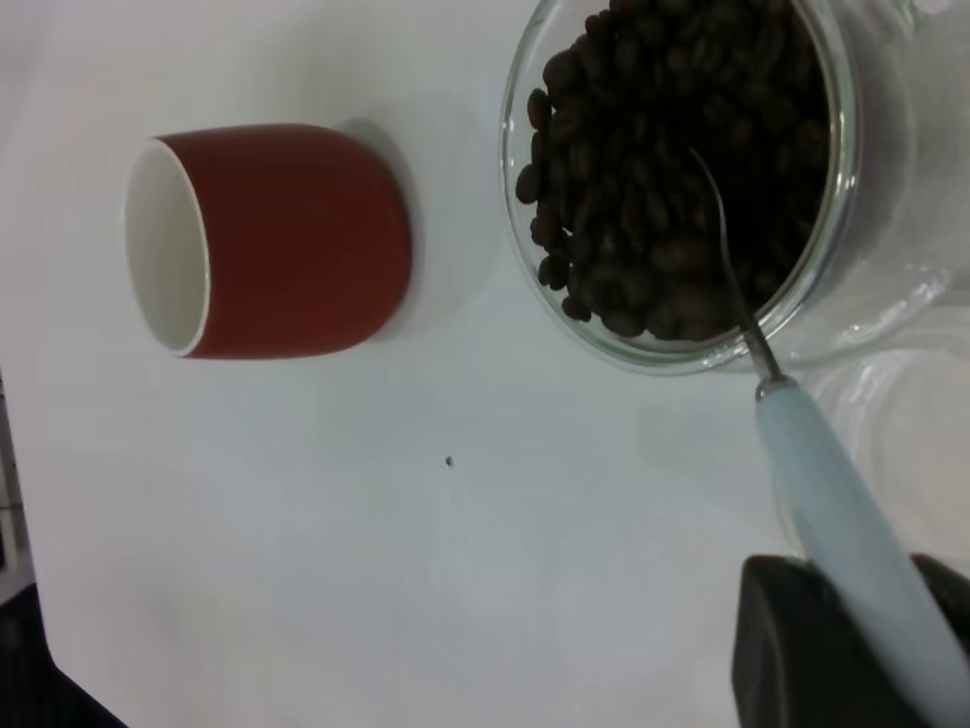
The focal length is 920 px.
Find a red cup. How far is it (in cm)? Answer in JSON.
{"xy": [267, 238], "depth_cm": 32.9}
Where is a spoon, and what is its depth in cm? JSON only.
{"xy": [846, 537], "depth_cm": 11.7}
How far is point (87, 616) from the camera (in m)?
0.80
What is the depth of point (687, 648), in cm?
30.0
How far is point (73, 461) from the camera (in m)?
0.76
